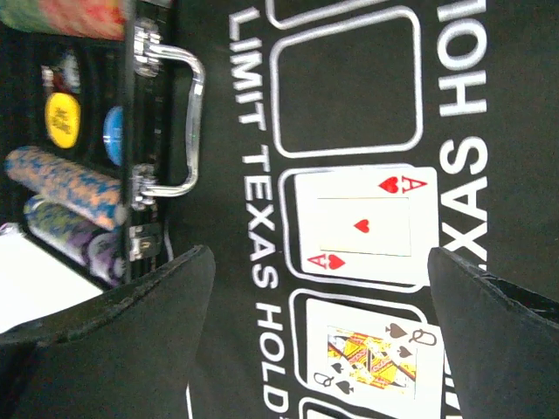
In the camera image, the card deck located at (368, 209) is present on which side of the yellow button located at (62, 106): right or left?

right

If I want to set a napkin beside the card deck on the side facing the blue round button located at (111, 144), which side of the card deck is that in the image, left or right?

left

Tearing strips off a print of this image starting at its top, which of the blue round button located at (111, 144) or the card deck is torn away first?

the blue round button

Judging by the camera image, is 'the gripper is not to the left of the blue round button located at (111, 144)' true or false?

true

If a robot cleared objects in order of distance from the camera, nearest first, would the card deck be cleared before the yellow button located at (62, 106)?

yes

